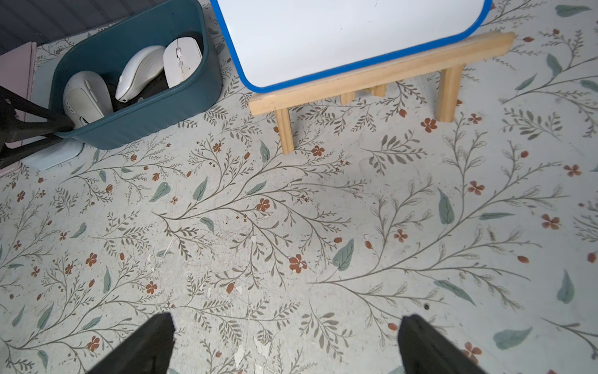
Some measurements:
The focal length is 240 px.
### Need depth of the spot at (522, 24) from the camera. I need it in mm. Answer in a sentence.
The z-distance from the camera to the spot at (522, 24) is 303 millimeters.

### quick q: the spot at (558, 277) farther from cam than the spot at (33, 209)? Write 1 for yes and 0 for no.
0

### distance camera the spot at (322, 322)
I need it in mm. Answer in a sentence.
The spot at (322, 322) sits 241 millimeters from the camera.

### distance from the spot at (33, 209) to the spot at (158, 49) (mm)? Answer in a sentence.
In the real scene, the spot at (33, 209) and the spot at (158, 49) are separated by 300 millimeters, point to point.

### Next, the distance between the spot at (522, 24) and the spot at (558, 277). I need it in mm. Answer in a sentence.
As the crow flies, the spot at (522, 24) to the spot at (558, 277) is 269 millimeters.

